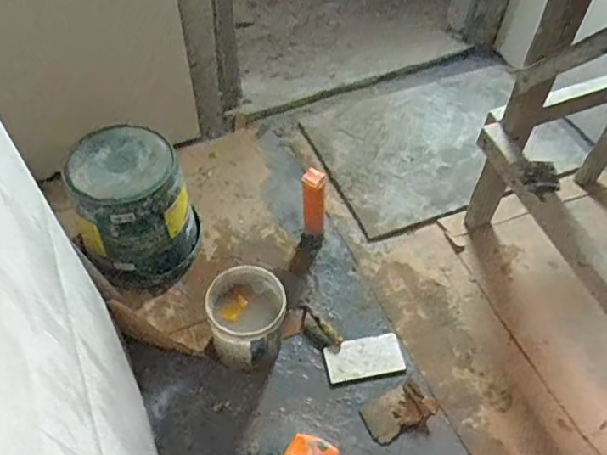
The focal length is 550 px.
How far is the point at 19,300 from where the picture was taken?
55.8 centimetres

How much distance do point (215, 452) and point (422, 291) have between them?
0.674 meters

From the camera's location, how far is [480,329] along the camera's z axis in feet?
4.666

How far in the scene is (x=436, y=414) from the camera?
1278mm

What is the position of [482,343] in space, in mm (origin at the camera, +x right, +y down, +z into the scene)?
(459, 297, 1402)

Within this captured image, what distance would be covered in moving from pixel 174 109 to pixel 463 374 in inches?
46.80

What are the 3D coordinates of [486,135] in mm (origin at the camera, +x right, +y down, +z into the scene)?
(441, -223, 1321)

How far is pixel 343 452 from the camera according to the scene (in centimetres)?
122.4

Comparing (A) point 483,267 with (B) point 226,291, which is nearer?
(B) point 226,291

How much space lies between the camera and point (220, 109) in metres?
1.791

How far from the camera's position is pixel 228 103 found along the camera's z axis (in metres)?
1.801

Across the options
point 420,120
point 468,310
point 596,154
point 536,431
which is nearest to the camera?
point 536,431

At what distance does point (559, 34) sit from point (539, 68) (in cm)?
13.0

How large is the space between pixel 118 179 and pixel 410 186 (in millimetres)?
869

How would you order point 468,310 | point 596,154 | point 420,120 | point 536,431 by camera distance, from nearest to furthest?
point 536,431, point 468,310, point 596,154, point 420,120

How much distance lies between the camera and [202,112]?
1787 millimetres

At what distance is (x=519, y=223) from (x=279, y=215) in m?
0.702

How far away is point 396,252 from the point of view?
5.160ft

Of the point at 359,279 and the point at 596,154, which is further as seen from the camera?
the point at 596,154

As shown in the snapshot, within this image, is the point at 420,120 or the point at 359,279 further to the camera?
the point at 420,120

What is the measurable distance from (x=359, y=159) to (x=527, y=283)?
635mm

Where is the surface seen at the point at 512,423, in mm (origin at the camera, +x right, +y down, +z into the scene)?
(488, 458, 1278)

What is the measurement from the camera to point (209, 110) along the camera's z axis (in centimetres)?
178.3
